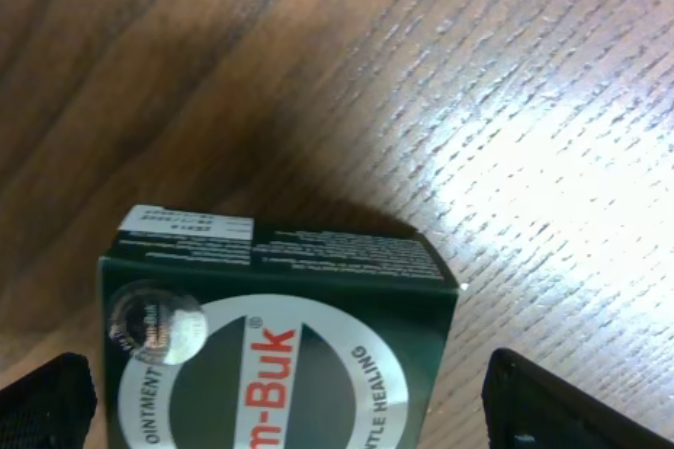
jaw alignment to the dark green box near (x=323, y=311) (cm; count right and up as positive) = +0.9, +1.9
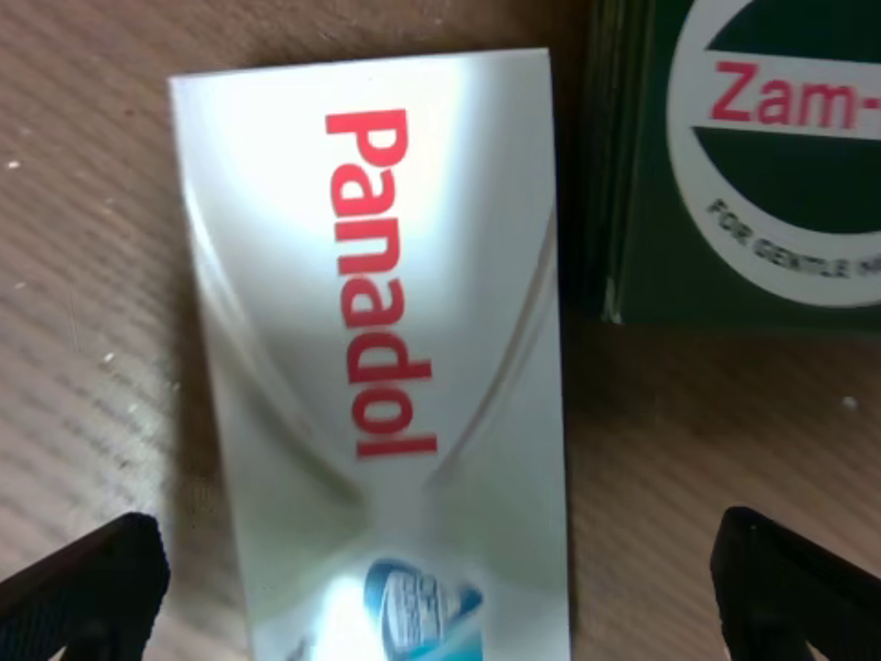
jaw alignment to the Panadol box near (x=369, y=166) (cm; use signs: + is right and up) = -0.7, +5.7
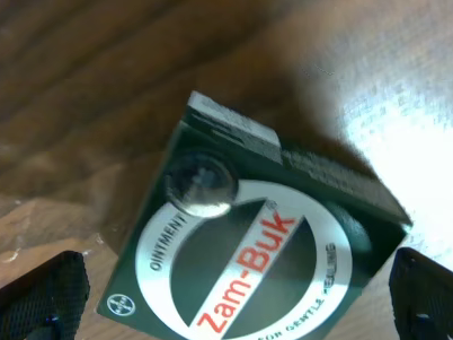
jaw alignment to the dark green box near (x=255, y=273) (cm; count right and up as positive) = +0.8, -0.1
